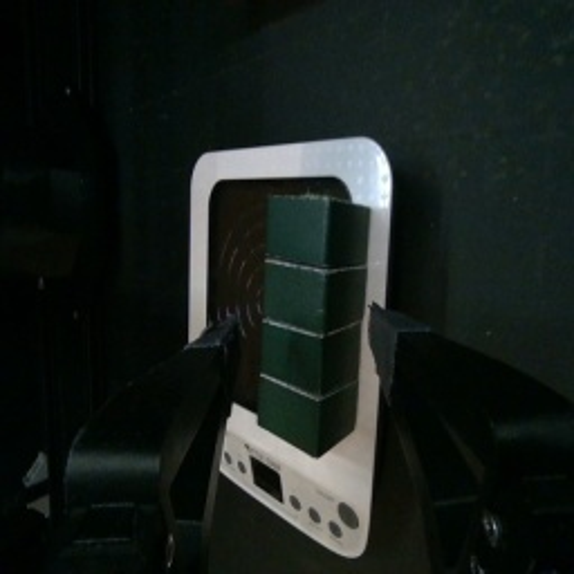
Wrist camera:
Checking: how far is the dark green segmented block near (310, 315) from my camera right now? 0.157 meters
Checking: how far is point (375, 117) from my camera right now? 0.202 meters
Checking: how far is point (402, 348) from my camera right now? 0.113 meters
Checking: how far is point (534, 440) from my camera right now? 0.071 meters
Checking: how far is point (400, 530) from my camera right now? 0.205 meters
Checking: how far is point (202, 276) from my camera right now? 0.257 meters
